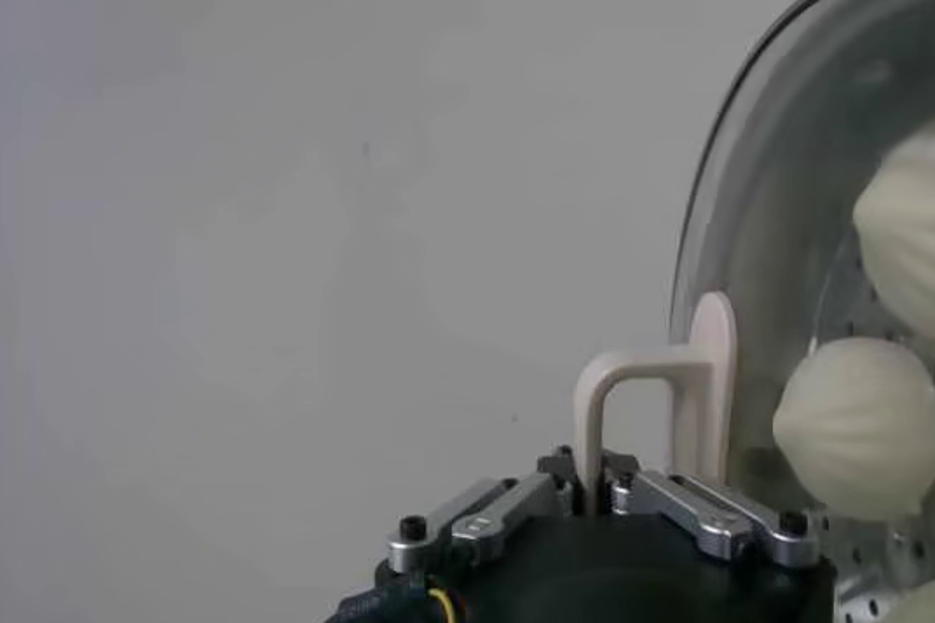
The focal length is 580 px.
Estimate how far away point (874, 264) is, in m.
0.23
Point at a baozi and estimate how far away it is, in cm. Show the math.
Location: (860, 414)
Edge pixels: (859, 339), (859, 517)
Size in pixels = 517 − 339 = 178 px
Actual size ≈ 7.3 cm
Depth = focal length × actual size / size in pixels = 580 × 7.3 / 178 = 23.8 cm
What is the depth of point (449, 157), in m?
0.48
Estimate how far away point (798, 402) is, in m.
0.24
